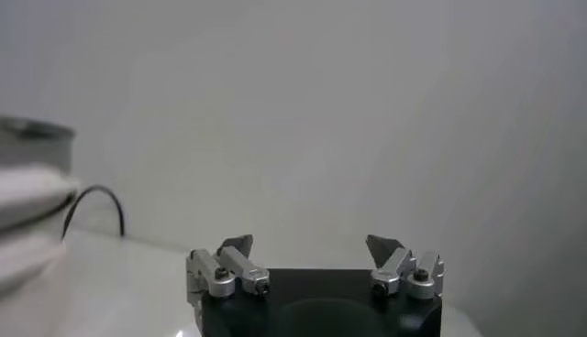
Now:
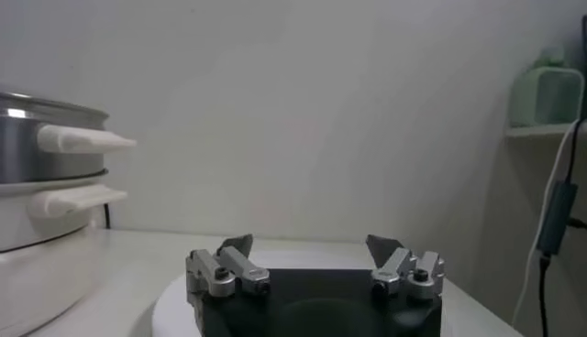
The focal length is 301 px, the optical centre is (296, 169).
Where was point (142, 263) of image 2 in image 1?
[124, 305]
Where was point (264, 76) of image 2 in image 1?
[299, 78]
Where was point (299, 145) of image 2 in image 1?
[337, 168]
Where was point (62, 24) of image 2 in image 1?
[85, 14]
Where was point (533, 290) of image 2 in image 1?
out of view
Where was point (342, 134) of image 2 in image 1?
[397, 158]
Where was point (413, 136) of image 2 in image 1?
[501, 169]
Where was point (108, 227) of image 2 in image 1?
[122, 236]
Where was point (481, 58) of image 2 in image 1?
out of view
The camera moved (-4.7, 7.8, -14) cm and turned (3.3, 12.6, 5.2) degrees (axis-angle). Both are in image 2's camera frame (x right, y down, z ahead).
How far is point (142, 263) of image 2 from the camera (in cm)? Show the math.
In image 1: (124, 305)
Lens distortion: small
Without the rotation = (124, 305) rotated by (-3.3, -12.6, -5.2) degrees = (31, 374)
Disparity in x = 31 − 142 = -111 px
Pixels from centre = 31 − 296 = -265 px
Depth = (focal length × move right − pixels from centre × move ahead) ÷ disparity = (301 × (-4.7) − (-265) × (-14)) ÷ (-111) = (-1414.7 − 3710) ÷ (-111) = -5124.7 ÷ (-111) = 46.2 cm
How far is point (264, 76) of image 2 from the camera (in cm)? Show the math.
In image 1: (299, 78)
Lens distortion: small
Without the rotation = (299, 78) rotated by (-3.3, -12.6, -5.2) degrees = (225, 98)
Disparity in x = 225 − 264 = -39 px
Pixels from centre = 225 − 296 = -71 px
Depth = (focal length × move right − pixels from centre × move ahead) ÷ disparity = (301 × (-4.7) − (-71) × (-14)) ÷ (-39) = (-1414.7 − 994) ÷ (-39) = -2408.7 ÷ (-39) = 61.8 cm
